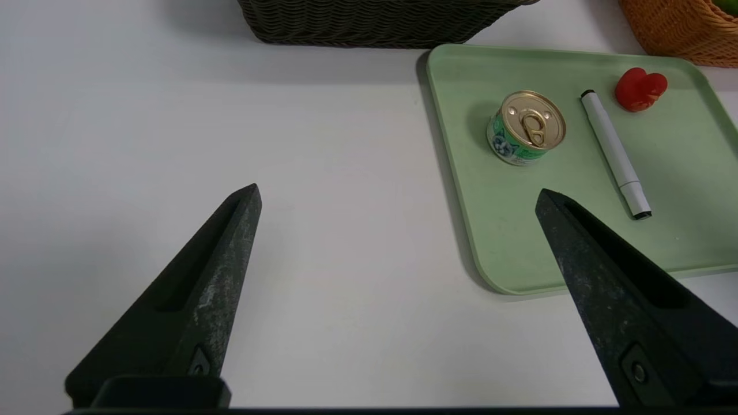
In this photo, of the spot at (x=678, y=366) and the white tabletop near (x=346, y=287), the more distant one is the white tabletop near (x=346, y=287).
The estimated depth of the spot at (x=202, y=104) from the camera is 32.2 centimetres.
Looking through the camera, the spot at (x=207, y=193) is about 29.0 centimetres away.
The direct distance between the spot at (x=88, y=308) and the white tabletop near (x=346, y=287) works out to 17.3 centimetres.
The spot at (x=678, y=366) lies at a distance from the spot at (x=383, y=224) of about 24.8 centimetres.
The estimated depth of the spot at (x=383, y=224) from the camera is 31.1 centimetres.
